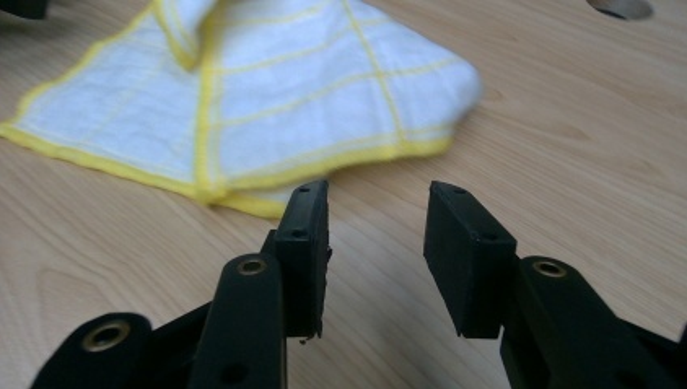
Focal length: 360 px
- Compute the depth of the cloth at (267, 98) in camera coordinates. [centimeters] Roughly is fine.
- approximately 18 centimetres
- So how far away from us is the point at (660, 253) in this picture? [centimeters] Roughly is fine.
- approximately 16 centimetres
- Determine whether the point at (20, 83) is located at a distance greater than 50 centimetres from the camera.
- no
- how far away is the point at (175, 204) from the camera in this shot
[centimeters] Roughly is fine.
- approximately 16 centimetres
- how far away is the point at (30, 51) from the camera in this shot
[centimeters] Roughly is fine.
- approximately 22 centimetres
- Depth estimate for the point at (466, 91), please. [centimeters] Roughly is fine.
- approximately 18 centimetres
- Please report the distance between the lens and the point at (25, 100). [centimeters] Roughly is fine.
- approximately 20 centimetres
